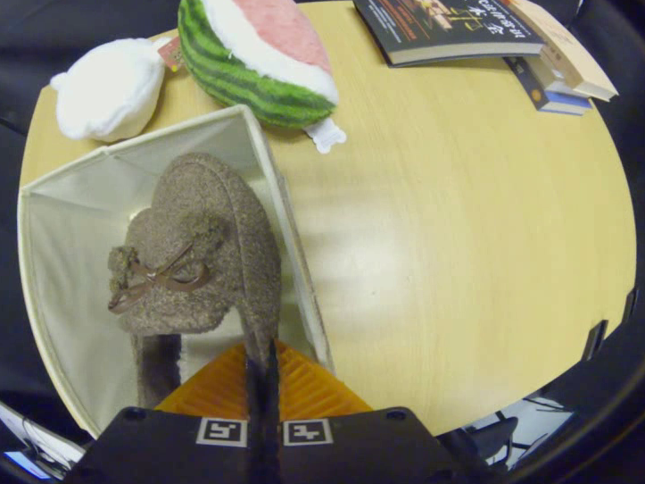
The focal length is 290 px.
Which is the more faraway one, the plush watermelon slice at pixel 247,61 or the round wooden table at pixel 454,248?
round wooden table
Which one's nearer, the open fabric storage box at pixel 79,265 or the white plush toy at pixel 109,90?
open fabric storage box
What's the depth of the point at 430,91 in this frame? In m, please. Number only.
0.324
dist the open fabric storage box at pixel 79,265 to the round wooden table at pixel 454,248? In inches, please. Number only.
14.5
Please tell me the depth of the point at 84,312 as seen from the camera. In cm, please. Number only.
16.5
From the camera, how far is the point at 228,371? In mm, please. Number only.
109
